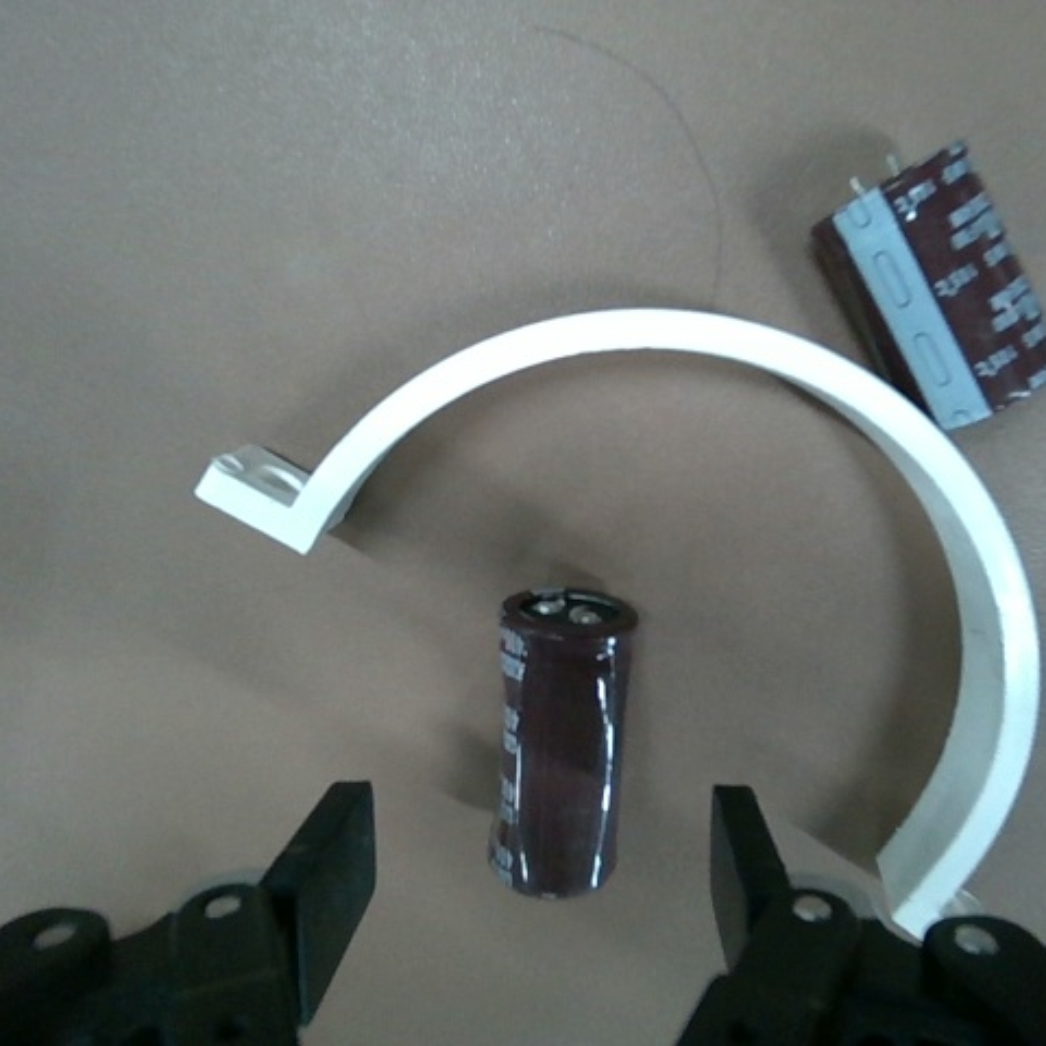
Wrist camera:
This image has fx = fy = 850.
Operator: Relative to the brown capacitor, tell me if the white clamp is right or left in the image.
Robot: Right
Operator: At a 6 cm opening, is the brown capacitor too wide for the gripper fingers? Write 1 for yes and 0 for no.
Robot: 0
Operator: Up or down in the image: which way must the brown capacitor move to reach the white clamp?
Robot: Up
